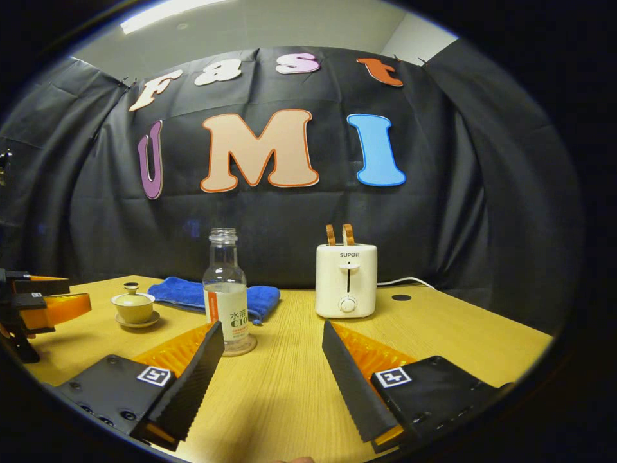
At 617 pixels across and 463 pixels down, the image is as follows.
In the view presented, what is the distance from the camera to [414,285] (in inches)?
25.17

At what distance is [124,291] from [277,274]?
0.54 metres

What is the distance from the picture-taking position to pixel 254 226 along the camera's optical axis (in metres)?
0.63

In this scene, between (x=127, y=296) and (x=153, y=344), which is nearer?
(x=153, y=344)

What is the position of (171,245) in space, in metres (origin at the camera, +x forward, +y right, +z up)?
(0.628, -0.500, -0.058)

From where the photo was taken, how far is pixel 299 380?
0.643 feet

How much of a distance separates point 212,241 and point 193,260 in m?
0.47

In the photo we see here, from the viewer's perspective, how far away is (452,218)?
604 millimetres

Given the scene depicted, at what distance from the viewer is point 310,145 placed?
0.61 m

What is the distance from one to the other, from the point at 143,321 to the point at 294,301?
15.53 inches

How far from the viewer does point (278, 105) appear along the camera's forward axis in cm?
61.1

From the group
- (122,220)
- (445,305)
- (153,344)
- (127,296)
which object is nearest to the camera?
(153,344)

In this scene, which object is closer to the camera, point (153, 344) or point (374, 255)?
point (153, 344)

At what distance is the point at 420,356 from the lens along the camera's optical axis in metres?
0.22

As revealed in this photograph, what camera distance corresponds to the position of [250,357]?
24.9 centimetres

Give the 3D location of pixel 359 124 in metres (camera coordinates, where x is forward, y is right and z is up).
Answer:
(0.618, 0.193, 0.423)

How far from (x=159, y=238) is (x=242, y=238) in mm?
344

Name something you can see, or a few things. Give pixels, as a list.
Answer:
- water bottle (226, 292)
